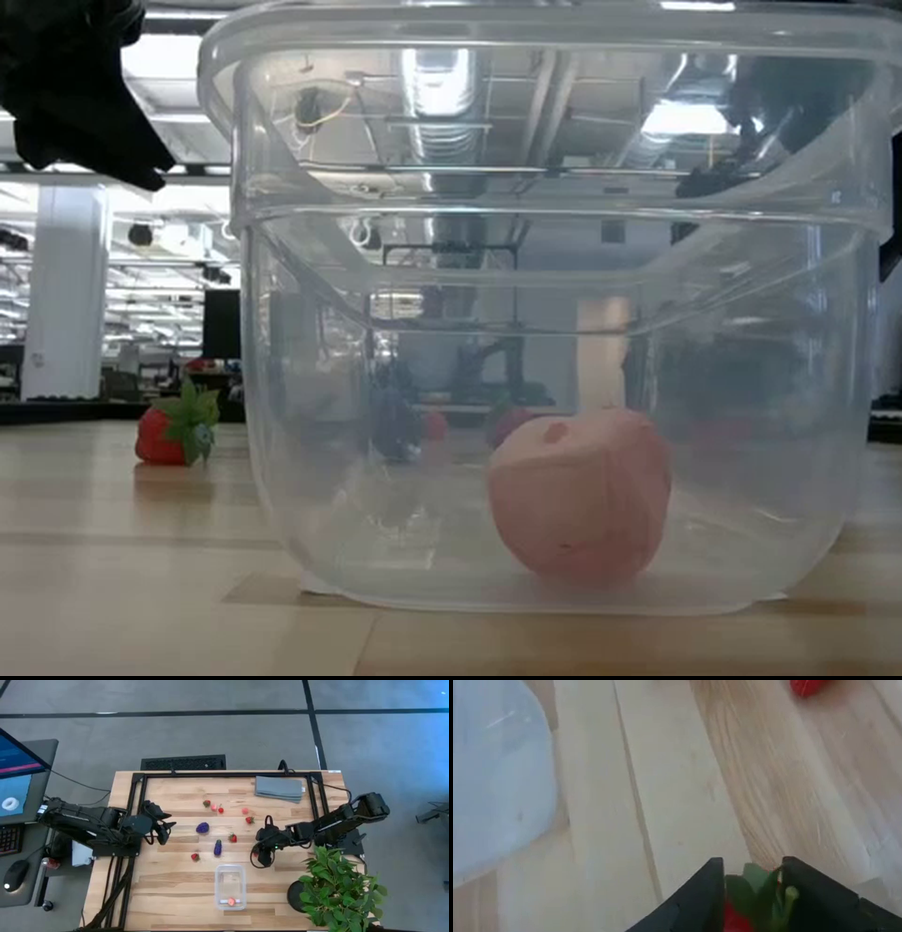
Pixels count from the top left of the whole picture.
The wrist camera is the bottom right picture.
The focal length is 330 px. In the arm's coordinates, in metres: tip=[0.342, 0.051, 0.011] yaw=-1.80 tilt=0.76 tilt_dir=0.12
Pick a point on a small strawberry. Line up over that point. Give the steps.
Small strawberry: pixel (746, 930)
Going straight down, the gripper lands at: (760, 872)
Offset right in the picture ≈ -0.005 m
Offset up in the picture ≈ -0.020 m
Picture right, in the arm's axes = (cos(yaw), sin(yaw)) = (cos(-1.80), sin(-1.80)) = (-0.227, -0.974)
Picture up, in the arm's axes = (-sin(yaw), cos(yaw)) = (0.974, -0.227)
Move = offset right × picture right + offset up × picture up = -0.005 × (-0.227, -0.974) + (-0.020) × (0.974, -0.227) = (-0.018, 0.009) m
Target = tip + move = (0.342, 0.051) + (-0.018, 0.009) = (0.324, 0.060) m
Distance to move = √((-0.018)² + 0.009²) = 0.02012 m
Lined up to begin with (within 0.02 m)? 0.02012 ≥ 0.02, so no
